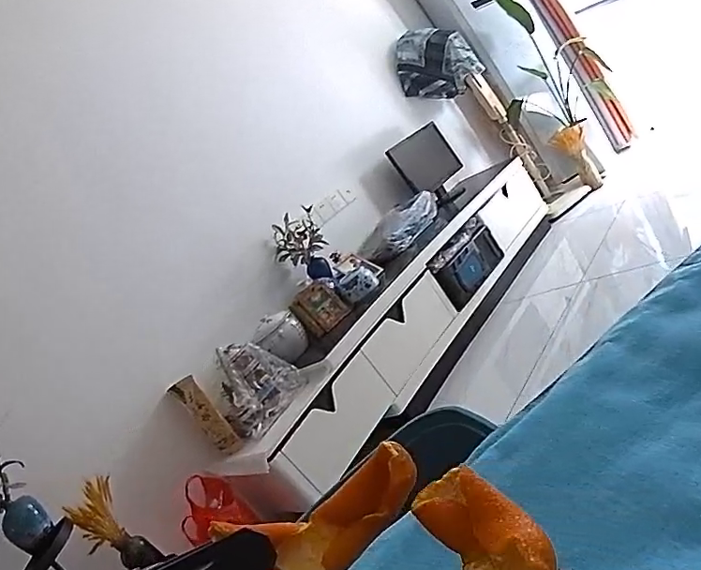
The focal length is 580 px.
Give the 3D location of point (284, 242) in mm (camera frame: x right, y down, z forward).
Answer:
(-258, -171, 2236)

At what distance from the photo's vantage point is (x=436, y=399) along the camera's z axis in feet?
6.619

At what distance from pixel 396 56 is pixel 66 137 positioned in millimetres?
1848

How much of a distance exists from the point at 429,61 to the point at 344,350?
1.885 metres

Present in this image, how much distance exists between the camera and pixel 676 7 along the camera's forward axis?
3.091 m

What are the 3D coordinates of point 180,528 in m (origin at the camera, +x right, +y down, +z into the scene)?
(-0.578, 0.719, 1.677)

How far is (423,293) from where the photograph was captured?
2.162m

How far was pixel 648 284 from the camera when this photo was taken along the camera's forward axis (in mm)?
1818

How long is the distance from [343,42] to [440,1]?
2.506ft

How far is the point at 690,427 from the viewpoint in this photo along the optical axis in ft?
0.635

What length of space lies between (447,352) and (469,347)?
0.136 m

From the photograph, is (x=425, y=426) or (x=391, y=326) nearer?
(x=425, y=426)

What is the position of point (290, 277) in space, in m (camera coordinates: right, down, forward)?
(-0.235, -0.034, 2.249)

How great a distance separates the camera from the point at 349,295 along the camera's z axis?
7.020 feet

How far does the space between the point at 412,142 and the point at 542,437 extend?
2693 millimetres

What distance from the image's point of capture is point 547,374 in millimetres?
1722

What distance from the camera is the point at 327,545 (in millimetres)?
184

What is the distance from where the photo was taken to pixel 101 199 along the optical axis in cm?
189.0

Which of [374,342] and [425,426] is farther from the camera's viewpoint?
[374,342]

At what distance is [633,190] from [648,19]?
5.021 feet

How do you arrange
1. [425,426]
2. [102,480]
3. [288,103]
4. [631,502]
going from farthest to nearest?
1. [288,103]
2. [102,480]
3. [425,426]
4. [631,502]

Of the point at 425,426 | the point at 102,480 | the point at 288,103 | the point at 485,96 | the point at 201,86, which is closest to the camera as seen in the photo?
the point at 425,426

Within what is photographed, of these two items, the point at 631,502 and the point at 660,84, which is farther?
the point at 660,84
